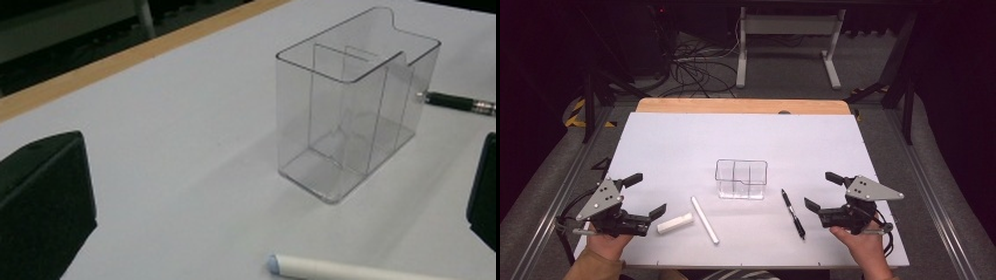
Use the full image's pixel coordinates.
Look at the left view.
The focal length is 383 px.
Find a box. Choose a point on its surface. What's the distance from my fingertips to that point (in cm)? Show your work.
Where the fingertips would meet: at (270, 145), depth: about 10.8 cm
Box: at (356, 104), depth: about 23.6 cm
Ahead = object depth - fingertip depth = 23.6 - 10.8 = 12.8 cm
Right of the fingertips: about 5.9 cm
Down from the fingertips: about -3.1 cm
Distance = sqrt(ahead^2 + right^2 + down^2) = sqrt(12.8^2 + 5.9^2 + (-3.1)^2) = 14.4 cm
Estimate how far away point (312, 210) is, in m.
0.285
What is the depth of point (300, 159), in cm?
28.6
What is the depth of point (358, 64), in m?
0.272
